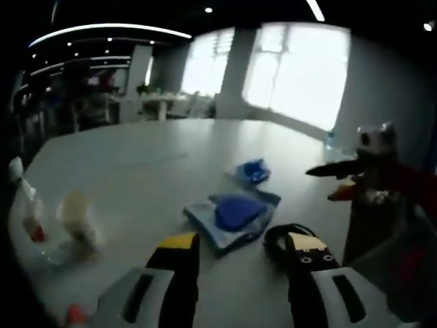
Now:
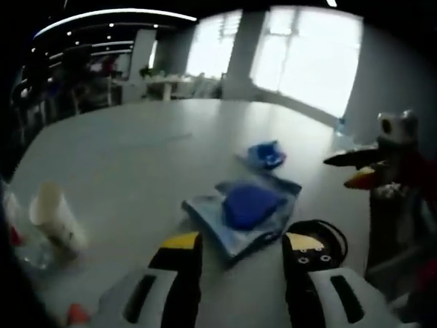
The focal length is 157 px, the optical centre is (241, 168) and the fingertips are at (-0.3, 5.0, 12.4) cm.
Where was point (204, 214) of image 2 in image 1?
[200, 218]
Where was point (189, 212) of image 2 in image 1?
[188, 216]
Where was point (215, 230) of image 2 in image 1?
[208, 230]
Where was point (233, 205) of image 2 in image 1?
[223, 211]
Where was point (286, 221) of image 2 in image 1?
[266, 225]
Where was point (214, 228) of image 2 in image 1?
[208, 228]
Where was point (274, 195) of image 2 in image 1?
[256, 205]
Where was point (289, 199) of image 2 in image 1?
[269, 208]
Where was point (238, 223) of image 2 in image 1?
[227, 225]
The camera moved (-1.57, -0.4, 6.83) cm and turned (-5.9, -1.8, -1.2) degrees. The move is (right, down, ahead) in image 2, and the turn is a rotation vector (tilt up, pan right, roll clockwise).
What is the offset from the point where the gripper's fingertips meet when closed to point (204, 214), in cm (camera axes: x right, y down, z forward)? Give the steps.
Same point in image 1: (200, 218)
Lens distortion: small
With the camera's turn undone = (200, 218) rotated by (5.9, 1.8, 1.2) degrees = (205, 200)
Parallax in y = 200 − 214 = -14 px
Pixels from centre = 200 − 168 = 32 px
Depth = (focal length × move down − pixels from centre × move ahead) / parallax = (157 × (-0.4) − 32 × 6.83) / (-14) = (-62.8 − 218.56) / (-14) = -281.36 / (-14) = 20.1 cm
Right of the camera ≈ -5.0 cm
Down from the camera ≈ 6.2 cm
From the fingertips = (right, down, depth) − fingertips = (-5.0, 6.2, 20.1) − (-0.3, 5.0, 12.4) = (-4.7, 1.2, 7.7) cm
Between the fingers? no
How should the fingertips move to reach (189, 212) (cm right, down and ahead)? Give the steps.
Same point in image 1: (188, 216)
Lens distortion: too large to triangulate
Estimated depth ≈ 20.1 cm
Right of the camera ≈ -7.1 cm
Down from the camera ≈ 6.0 cm
From the fingertips = (right, down, depth) − fingertips = (-7.1, 6.0, 20.1) − (-0.3, 5.0, 12.4) = (-6.8, 1.0, 7.7) cm
Between the fingers? no
